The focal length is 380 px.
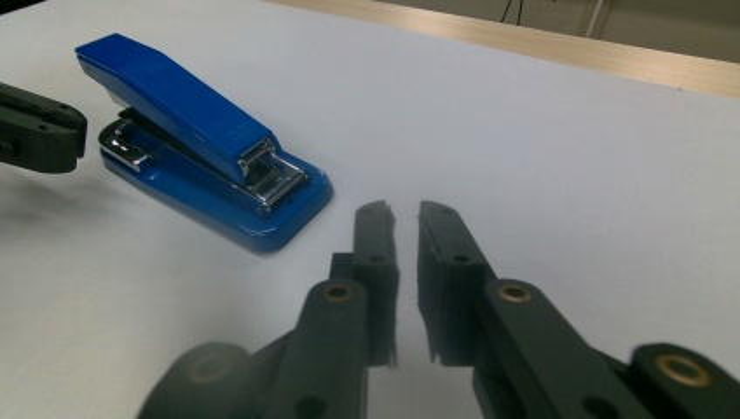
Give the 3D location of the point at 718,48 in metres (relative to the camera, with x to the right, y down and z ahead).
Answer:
(0.980, -0.452, 1.062)

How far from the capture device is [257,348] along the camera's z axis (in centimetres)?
13.2

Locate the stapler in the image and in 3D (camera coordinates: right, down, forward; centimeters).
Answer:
[184,112], at (-7.8, -4.0, 15.9)

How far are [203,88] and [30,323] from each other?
0.377ft

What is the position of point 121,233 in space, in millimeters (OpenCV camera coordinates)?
(-114, 11, 174)

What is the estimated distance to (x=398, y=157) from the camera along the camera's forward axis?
0.199 meters

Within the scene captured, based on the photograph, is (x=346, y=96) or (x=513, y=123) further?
(x=346, y=96)

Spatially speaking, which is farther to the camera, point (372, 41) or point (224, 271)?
point (372, 41)

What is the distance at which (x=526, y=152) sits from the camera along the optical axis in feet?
0.641

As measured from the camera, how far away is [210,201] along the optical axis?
0.556ft

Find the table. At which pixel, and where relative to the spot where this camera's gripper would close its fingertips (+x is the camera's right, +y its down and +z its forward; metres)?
[540,157], offset (0.078, -0.032, 0.080)

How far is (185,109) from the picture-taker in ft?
0.524

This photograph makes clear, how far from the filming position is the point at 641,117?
21.0 cm

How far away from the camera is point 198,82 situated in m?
0.168

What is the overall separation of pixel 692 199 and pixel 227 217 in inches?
8.00

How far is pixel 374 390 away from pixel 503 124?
0.158 meters

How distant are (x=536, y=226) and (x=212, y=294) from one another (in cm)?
13.7

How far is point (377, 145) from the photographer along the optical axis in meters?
0.207

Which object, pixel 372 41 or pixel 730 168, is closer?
pixel 730 168
